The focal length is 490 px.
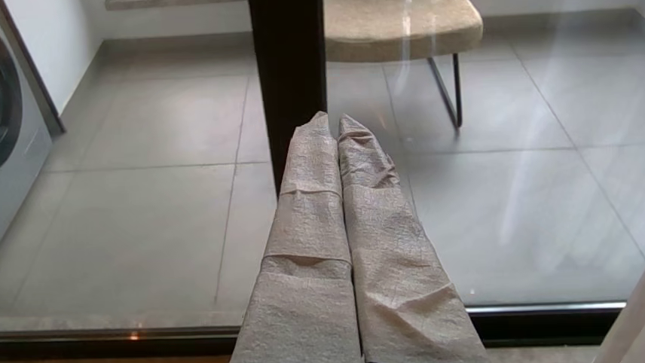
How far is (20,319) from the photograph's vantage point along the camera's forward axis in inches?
49.39

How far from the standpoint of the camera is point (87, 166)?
61.18 inches

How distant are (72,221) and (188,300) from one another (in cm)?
50.6

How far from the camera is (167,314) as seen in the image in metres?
1.240

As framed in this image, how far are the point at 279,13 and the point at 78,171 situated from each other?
1236 mm

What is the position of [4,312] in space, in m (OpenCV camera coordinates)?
(-0.860, 0.357, 1.274)

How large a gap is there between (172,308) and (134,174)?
18.53 inches

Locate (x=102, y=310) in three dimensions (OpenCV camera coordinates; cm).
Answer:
(-58.4, 34.4, 127.2)

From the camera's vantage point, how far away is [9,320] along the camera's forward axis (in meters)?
1.245

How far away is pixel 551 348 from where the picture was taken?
1144 mm

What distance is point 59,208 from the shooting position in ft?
4.903

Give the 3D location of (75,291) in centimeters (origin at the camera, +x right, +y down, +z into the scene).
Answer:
(-67.8, 30.4, 130.7)

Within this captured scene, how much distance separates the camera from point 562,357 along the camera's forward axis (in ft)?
3.708

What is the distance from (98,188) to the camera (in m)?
1.508

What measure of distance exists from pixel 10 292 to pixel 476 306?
1.222 meters

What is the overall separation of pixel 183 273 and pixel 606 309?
1028mm

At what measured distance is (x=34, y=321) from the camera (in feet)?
4.062
